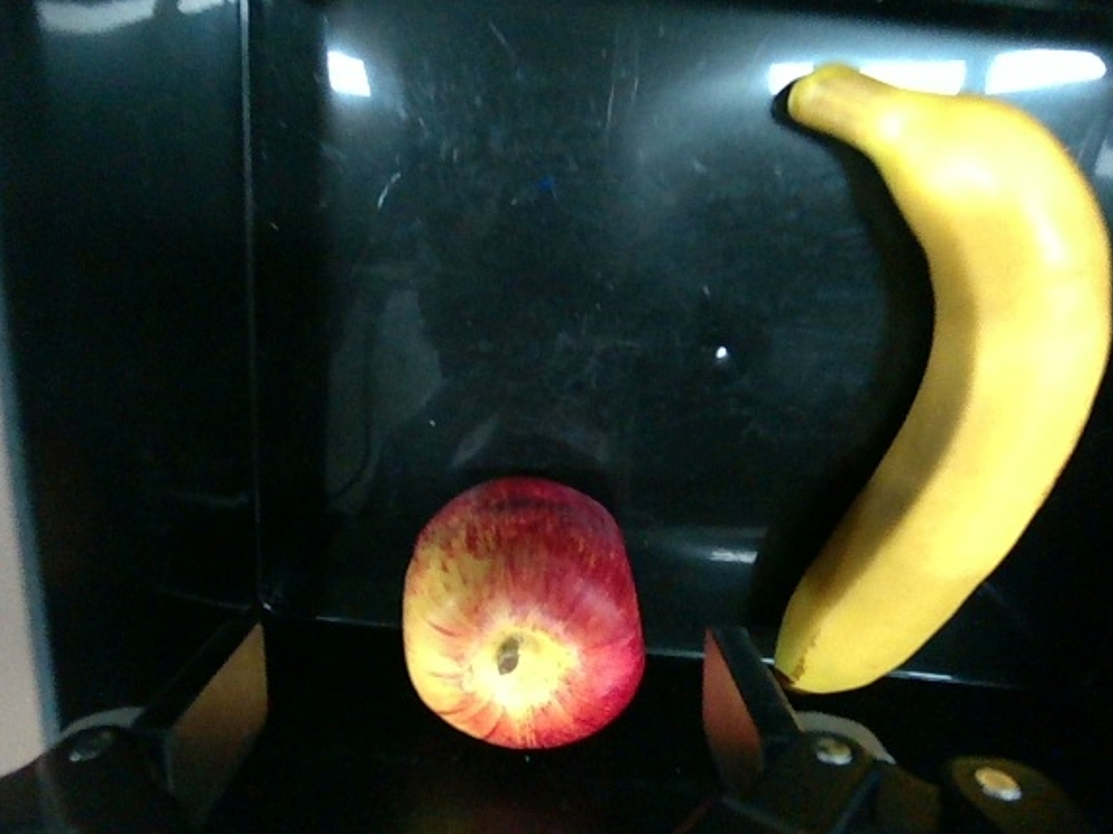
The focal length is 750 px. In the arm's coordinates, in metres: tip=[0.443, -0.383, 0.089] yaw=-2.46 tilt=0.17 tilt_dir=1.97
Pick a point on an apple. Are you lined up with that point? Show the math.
Apple: pixel (521, 612)
Where the gripper would land: (498, 603)
Error right in the image ≈ 0.006 m
Error up in the image ≈ -0.002 m
Image right, in the arm's axes = (cos(yaw), sin(yaw)) = (cos(-2.46), sin(-2.46)) = (-0.777, -0.630)
Image up, in the arm's axes = (-sin(yaw), cos(yaw)) = (0.630, -0.777)
Move = error right · image right + error up · image up = 0.006 · (-0.777, -0.630) + (-0.002) · (0.630, -0.777) = (-0.006, -0.002) m
Goal = tip + move = (0.443, -0.383) + (-0.006, -0.002) = (0.437, -0.385) m
Length of the move = √((-0.006)² + (-0.002)²) = 0.006 m
Lined up (within 0.02 m)? 0.006 < 0.02, so yes
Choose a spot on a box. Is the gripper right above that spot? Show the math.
Box: pixel (546, 268)
Where the gripper would land: (498, 603)
Error right in the image ≈ 0.012 m
Error up in the image ≈ 0.080 m
Image right, in the arm's axes = (cos(yaw), sin(yaw)) = (cos(-2.46), sin(-2.46)) = (-0.777, -0.630)
Image up, in the arm's axes = (-sin(yaw), cos(yaw)) = (0.630, -0.777)
Move = error right · image right + error up · image up = 0.012 · (-0.777, -0.630) + 0.080 · (0.630, -0.777) = (0.041, -0.070) m
Goal = tip + move = (0.443, -0.383) + (0.041, -0.070) = (0.484, -0.453) m
Length of the move = √(0.041² + (-0.070)²) = 0.081 m
Lined up (within 0.02 m)? 0.081 ≥ 0.02, so no
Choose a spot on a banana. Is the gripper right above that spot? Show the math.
Banana: pixel (962, 405)
Where the gripper would land: (498, 603)
Error right in the image ≈ 0.126 m
Error up in the image ≈ 0.044 m
Image right, in the arm's axes = (cos(yaw), sin(yaw)) = (cos(-2.46), sin(-2.46)) = (-0.777, -0.630)
Image up, in the arm's axes = (-sin(yaw), cos(yaw)) = (0.630, -0.777)
Move = error right · image right + error up · image up = 0.126 · (-0.777, -0.630) + 0.044 · (0.630, -0.777) = (-0.070, -0.114) m
Goal = tip + move = (0.443, -0.383) + (-0.070, -0.114) = (0.373, -0.497) m
Length of the move = √((-0.070)² + (-0.114)²) = 0.134 m
Lined up (within 0.02 m)? 0.134 ≥ 0.02, so no
